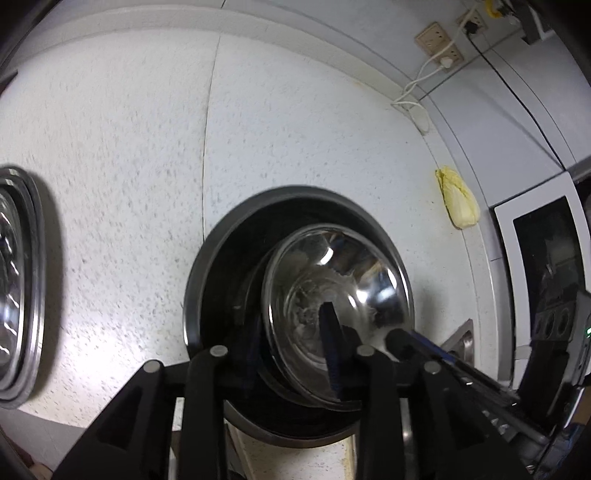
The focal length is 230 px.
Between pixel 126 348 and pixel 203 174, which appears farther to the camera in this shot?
pixel 203 174

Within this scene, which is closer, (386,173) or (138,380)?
(138,380)

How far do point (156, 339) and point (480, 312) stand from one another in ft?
2.02

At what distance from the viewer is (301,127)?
9.91 inches

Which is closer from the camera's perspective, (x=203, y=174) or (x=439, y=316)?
(x=203, y=174)

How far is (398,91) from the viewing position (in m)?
0.46

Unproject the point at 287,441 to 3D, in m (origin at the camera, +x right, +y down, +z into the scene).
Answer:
(-0.003, 0.104, 0.089)

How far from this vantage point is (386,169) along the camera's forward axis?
0.32 metres

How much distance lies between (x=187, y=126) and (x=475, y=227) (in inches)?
23.07

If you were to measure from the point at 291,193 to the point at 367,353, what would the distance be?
0.337 feet

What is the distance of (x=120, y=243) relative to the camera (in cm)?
12.8

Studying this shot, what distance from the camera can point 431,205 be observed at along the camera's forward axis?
36.9 centimetres

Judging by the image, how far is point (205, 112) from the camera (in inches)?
7.61

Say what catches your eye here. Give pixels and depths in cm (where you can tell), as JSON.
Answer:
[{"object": "speckled desk", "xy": [129, 166], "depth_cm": 14.4}, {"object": "larger dark bowl", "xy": [229, 280]}, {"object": "small steel bowl", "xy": [332, 295]}]

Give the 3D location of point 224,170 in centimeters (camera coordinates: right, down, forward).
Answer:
(-6.0, -6.8, 18.5)

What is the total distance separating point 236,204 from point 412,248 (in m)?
0.24

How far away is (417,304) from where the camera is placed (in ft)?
0.86

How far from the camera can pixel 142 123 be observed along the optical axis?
157 millimetres
